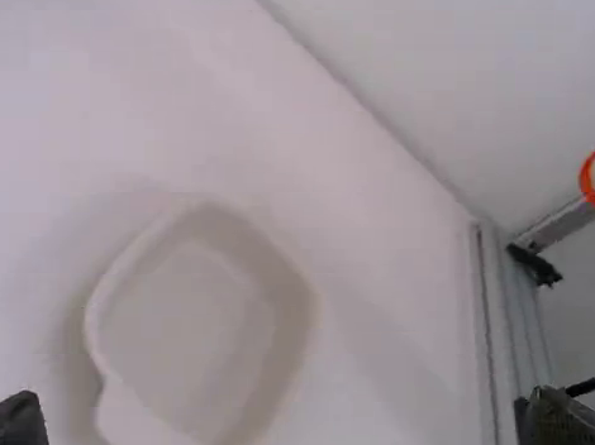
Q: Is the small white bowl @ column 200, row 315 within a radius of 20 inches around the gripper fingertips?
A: Yes.
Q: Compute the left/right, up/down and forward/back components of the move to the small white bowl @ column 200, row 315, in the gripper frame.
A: Left by 2.4 inches, down by 5.5 inches, forward by 9.2 inches.
